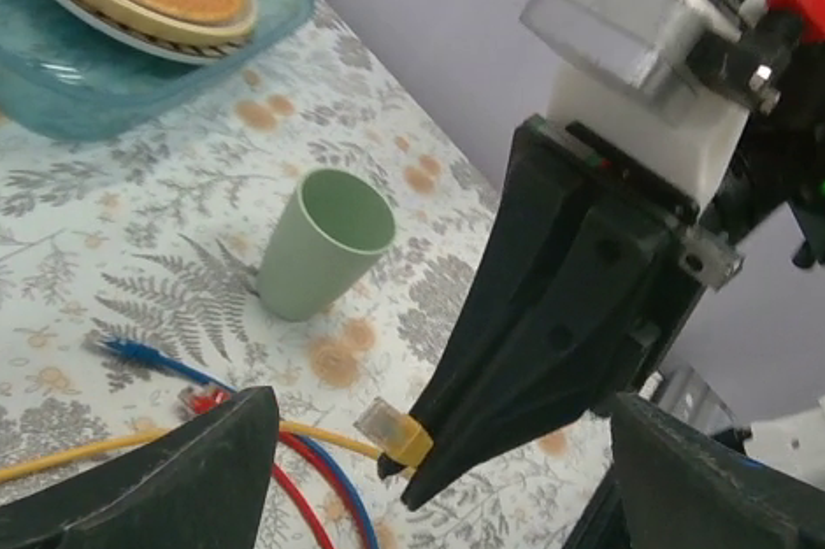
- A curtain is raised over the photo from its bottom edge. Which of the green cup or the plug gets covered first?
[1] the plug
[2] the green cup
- 1
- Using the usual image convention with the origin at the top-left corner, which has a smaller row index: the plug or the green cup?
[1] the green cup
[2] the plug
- 1
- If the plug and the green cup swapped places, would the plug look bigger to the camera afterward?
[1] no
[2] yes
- 1
